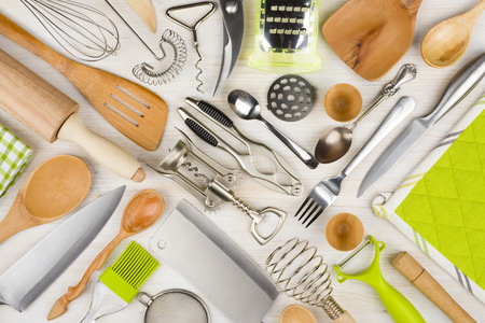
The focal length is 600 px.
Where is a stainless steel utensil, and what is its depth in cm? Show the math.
Location: (212, 184)
Edge pixels: (168, 153), (277, 232)
Size in the image = sqrt((277 - 168)^2 + (232 - 153)^2) = 135 px
Actual size ≈ 16.3 cm
Distance from the camera = focal length * actual size / size in the image = 600 * 16.3 / 135 = 72.4 cm
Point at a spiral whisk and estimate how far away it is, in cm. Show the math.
Location: (303, 276)
Edge pixels: (277, 248), (348, 321)
Size in the image = sqrt((348 - 277)^2 + (321 - 248)^2) = 102 px
Actual size ≈ 12.7 cm
Distance from the camera = focal length * actual size / size in the image = 600 * 12.7 / 102 = 74.7 cm
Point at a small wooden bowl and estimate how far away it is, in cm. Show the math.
Location: (343, 102)
Edge pixels: (342, 122), (344, 83)
Size in the image = sqrt((344 - 342)^2 + (122 - 83)^2) = 39 px
Actual size ≈ 4.7 cm
Distance from the camera = focal length * actual size / size in the image = 600 * 4.7 / 39 = 72.3 cm
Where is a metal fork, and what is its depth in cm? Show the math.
Location: (335, 182)
Edge pixels: (301, 220), (412, 99)
Size in the image = sqrt((412 - 301)^2 + (220 - 99)^2) = 164 px
Actual size ≈ 20.0 cm
Distance from the camera = focal length * actual size / size in the image = 600 * 20.0 / 164 = 73.2 cm
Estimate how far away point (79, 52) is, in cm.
73.7
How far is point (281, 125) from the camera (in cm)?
73.4
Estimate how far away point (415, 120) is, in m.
0.720
